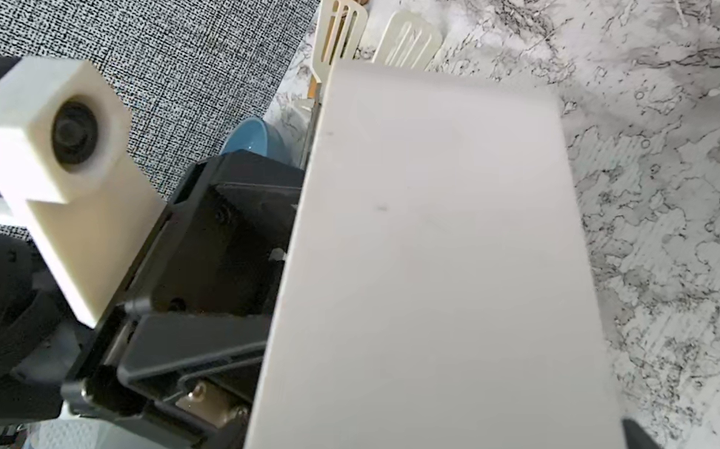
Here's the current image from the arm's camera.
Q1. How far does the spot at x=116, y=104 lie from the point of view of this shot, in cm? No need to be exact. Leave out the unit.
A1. 17

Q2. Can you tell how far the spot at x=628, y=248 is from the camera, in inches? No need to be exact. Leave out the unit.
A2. 11

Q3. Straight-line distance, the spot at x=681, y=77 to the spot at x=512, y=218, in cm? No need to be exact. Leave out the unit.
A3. 24

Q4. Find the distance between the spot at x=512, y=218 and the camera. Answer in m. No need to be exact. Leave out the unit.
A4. 0.10

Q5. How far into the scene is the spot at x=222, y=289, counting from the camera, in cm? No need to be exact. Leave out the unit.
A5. 21

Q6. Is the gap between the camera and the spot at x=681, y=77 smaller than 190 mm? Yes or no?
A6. No

